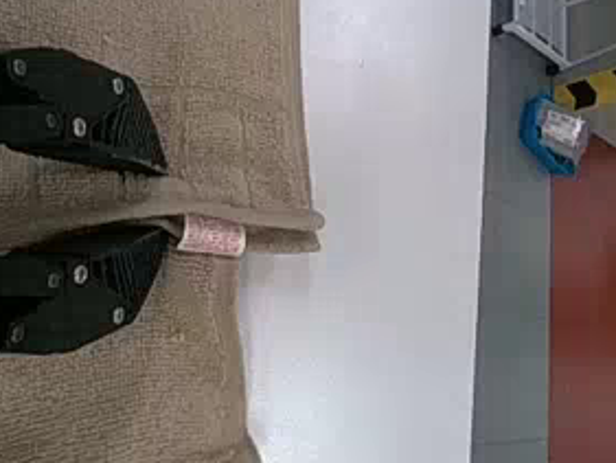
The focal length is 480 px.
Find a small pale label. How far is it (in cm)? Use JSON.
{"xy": [213, 238], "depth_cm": 20.8}
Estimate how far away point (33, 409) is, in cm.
17.1
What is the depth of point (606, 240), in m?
2.19
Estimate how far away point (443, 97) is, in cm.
33.4
